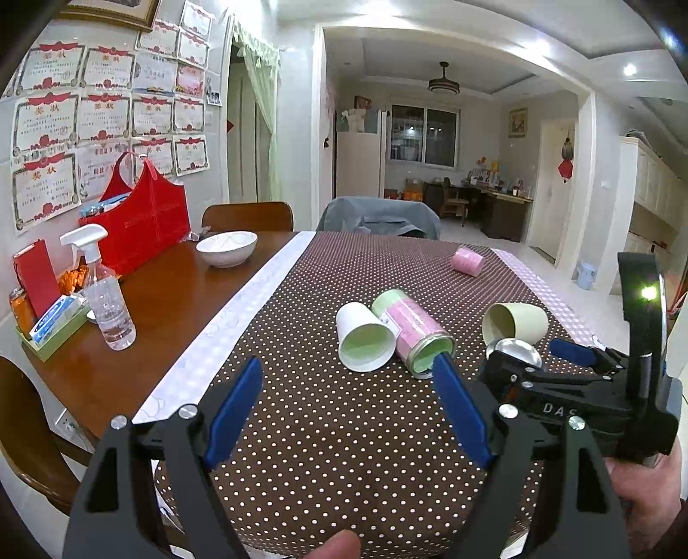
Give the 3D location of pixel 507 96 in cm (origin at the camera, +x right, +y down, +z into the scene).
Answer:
(279.0, -331.4, 301.4)

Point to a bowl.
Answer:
[226, 247]

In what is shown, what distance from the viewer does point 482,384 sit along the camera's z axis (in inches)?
3.47

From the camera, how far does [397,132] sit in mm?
4314

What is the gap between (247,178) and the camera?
2170 millimetres

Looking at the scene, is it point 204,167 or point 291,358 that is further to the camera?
point 204,167

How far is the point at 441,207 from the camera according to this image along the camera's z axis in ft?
14.051

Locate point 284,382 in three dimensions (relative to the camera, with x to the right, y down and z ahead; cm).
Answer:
(-7.6, 11.6, 30.8)

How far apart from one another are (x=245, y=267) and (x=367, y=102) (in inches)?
157.39

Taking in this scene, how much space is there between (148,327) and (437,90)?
4.245m

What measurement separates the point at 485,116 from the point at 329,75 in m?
3.167

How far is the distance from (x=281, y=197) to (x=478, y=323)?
2.292 metres

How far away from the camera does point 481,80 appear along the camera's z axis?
282.3 cm

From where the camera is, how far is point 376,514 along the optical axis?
163 mm

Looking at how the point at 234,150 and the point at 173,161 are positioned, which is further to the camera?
the point at 234,150

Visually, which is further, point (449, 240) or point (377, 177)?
point (377, 177)

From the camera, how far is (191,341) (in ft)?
1.189

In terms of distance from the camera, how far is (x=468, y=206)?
425.0cm
